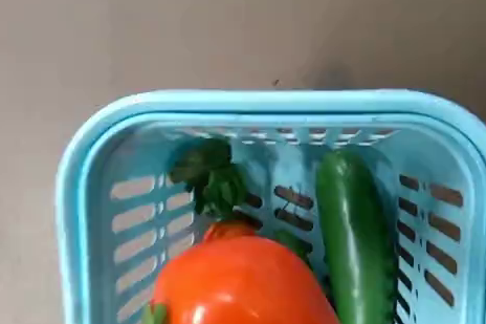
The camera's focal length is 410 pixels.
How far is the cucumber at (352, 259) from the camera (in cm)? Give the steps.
Actual size ≈ 4.9 cm
Opposite edges: (327, 264), (394, 252)
Size in pixels = √((394 - 327)² + (264 - 252)²) = 68 px
Depth = focal length · actual size / size in pixels = 410 · 4.9 / 68 = 29.5 cm
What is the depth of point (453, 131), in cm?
16.5
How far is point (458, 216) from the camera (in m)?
0.193
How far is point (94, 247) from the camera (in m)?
0.190
